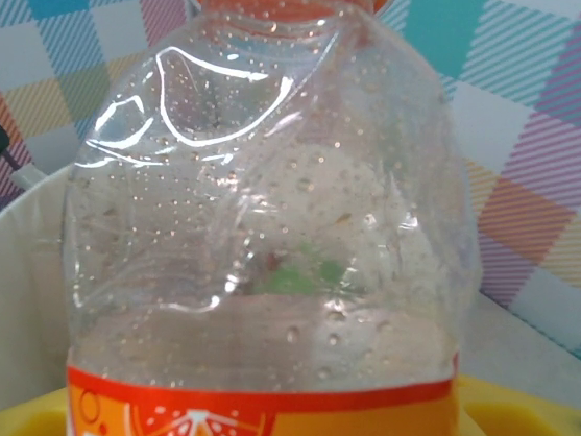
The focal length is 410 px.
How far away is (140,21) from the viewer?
72.0 centimetres

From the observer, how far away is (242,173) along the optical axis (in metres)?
0.094

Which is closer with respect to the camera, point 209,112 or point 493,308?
point 209,112

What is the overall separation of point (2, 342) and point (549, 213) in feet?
1.742

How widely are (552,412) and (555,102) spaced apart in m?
0.448

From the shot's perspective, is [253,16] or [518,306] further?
[518,306]

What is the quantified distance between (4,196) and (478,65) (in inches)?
30.43

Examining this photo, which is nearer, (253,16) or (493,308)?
(253,16)

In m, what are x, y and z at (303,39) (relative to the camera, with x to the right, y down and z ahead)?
(0.003, -0.048, 0.111)

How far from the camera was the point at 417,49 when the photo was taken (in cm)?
50.8

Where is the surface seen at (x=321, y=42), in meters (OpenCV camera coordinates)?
(0.008, -0.047, 0.111)

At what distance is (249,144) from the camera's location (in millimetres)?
100

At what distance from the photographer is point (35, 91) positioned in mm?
658

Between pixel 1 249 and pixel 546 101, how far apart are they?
19.45 inches

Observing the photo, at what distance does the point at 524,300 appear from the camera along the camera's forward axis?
21.71 inches

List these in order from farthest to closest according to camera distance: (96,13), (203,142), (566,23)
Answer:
(96,13)
(566,23)
(203,142)

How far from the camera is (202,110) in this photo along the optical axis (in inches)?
4.20

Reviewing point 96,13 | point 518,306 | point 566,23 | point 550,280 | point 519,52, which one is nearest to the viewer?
point 566,23

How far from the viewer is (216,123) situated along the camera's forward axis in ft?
0.342

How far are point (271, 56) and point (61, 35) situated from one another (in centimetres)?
69.1

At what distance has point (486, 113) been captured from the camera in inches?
18.96

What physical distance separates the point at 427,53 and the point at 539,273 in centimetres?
30.5

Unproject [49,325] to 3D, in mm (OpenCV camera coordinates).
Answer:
(-163, 73, 266)
